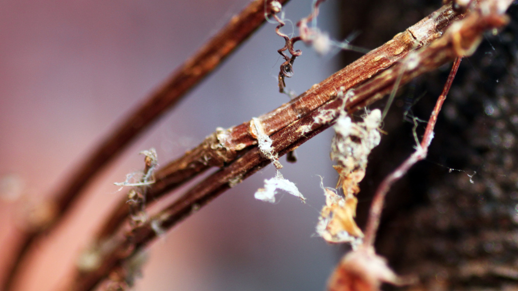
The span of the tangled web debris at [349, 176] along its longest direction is 2 centimeters.
